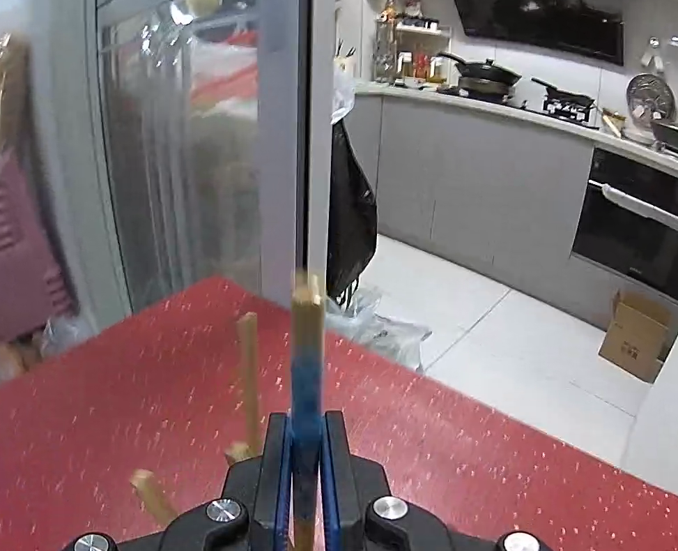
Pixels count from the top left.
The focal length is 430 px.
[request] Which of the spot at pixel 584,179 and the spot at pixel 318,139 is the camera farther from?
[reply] the spot at pixel 584,179
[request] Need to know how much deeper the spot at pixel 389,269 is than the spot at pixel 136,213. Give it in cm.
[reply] ~102.3 centimetres
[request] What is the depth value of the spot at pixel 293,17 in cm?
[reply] ~40.1 centimetres
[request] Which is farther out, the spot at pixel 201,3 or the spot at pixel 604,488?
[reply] the spot at pixel 201,3
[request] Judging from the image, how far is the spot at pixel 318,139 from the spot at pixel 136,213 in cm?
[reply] ~59.6 centimetres
